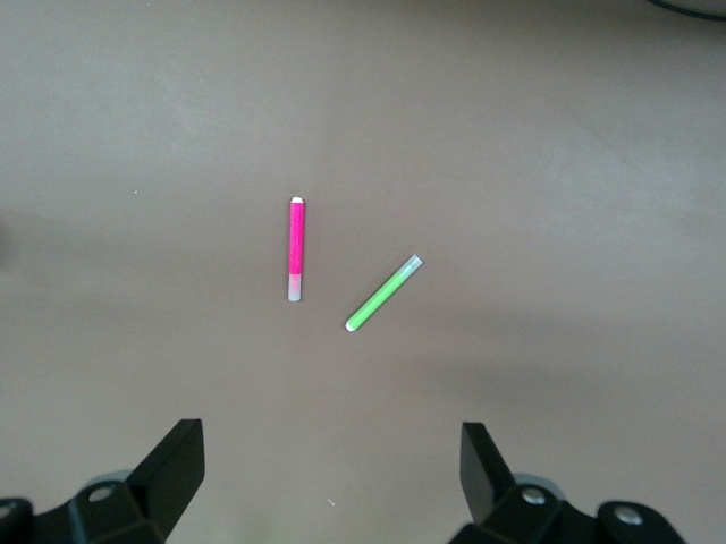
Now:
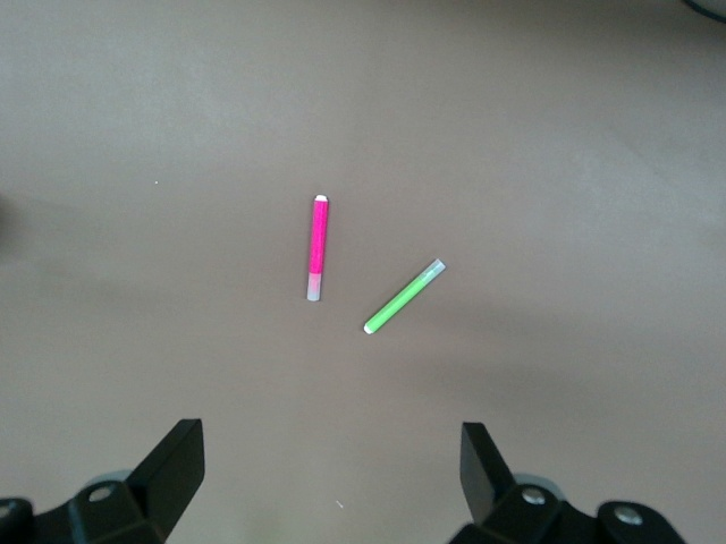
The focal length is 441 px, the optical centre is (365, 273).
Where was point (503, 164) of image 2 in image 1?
[473, 159]
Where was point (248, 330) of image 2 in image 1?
[233, 332]
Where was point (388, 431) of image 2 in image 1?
[375, 426]
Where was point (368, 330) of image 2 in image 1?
[349, 328]
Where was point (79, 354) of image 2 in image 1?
[69, 363]
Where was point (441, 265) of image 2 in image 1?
[418, 261]
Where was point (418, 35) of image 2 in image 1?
[383, 38]
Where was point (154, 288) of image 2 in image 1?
[139, 295]
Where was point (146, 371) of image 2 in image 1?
[135, 377]
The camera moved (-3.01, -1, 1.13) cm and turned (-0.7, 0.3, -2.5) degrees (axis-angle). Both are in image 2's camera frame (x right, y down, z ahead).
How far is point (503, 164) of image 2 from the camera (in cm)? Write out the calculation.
In image 1: (473, 159)
Lens distortion: small
With the camera's turn undone = (473, 159) rotated by (0.7, -0.3, 2.5) degrees = (476, 158)
Shift in x = 476 − 503 = -27 px
Pixels from centre = 476 − 365 = 111 px
Depth = (focal length × move right − pixels from centre × move ahead) ÷ shift = (441 × (-3.01) − 111 × 1.13) ÷ (-27) = (-1327.41 − 125.43) ÷ (-27) = -1452.84 ÷ (-27) = 53.8 cm
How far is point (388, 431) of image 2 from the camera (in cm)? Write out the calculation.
In image 1: (375, 426)
Lens distortion: small
With the camera's turn undone = (375, 426) rotated by (0.7, -0.3, 2.5) degrees = (366, 420)
Shift in x = 366 − 388 = -22 px
Pixels from centre = 366 − 365 = 1 px
Depth = (focal length × move right − pixels from centre × move ahead) ÷ shift = (441 × (-3.01) − 1 × 1.13) ÷ (-22) = (-1327.41 − 1.13) ÷ (-22) = -1328.54 ÷ (-22) = 60.4 cm
